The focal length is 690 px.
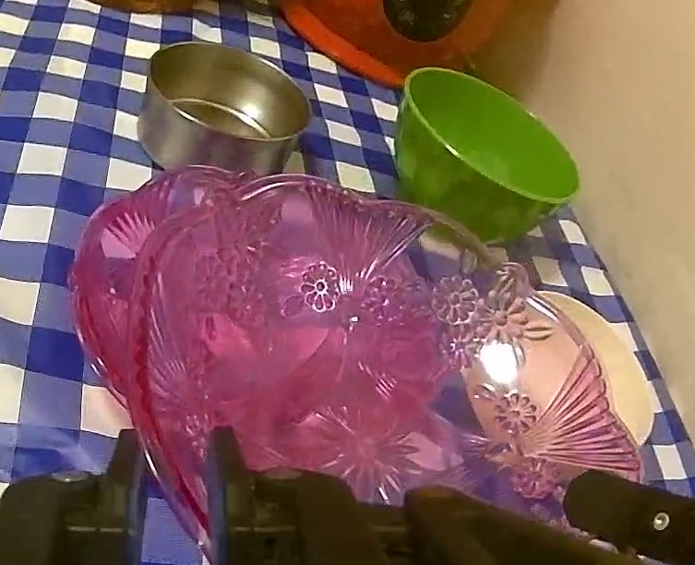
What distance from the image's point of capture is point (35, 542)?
0.075 meters

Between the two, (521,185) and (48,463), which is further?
(521,185)

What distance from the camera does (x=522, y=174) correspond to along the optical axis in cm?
53.3

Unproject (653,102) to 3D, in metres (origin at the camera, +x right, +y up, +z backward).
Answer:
(0.280, 0.153, -0.556)

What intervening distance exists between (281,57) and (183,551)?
449 millimetres

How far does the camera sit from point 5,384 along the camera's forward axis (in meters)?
0.274

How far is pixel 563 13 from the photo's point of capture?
660 millimetres

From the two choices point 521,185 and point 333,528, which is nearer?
point 333,528

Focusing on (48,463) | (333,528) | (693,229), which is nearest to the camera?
(333,528)

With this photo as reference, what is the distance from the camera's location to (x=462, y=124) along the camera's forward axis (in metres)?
0.538

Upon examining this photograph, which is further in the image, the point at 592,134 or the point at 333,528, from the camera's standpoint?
the point at 592,134

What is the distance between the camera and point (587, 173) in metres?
0.627

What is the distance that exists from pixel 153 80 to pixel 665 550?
15.67 inches

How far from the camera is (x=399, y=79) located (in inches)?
24.66

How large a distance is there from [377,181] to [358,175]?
15 millimetres

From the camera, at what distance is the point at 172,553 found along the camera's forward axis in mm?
259

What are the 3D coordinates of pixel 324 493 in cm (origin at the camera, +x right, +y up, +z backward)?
(-0.3, -3.3, -10.5)

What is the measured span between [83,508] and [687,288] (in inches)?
20.77

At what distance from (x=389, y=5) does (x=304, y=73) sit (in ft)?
0.322

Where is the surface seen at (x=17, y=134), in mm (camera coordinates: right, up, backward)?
(-202, 94, -384)

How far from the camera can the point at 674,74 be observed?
1.757 ft

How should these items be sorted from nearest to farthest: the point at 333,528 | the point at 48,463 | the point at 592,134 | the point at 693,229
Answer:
the point at 333,528, the point at 48,463, the point at 693,229, the point at 592,134

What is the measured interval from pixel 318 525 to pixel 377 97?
1.828 feet
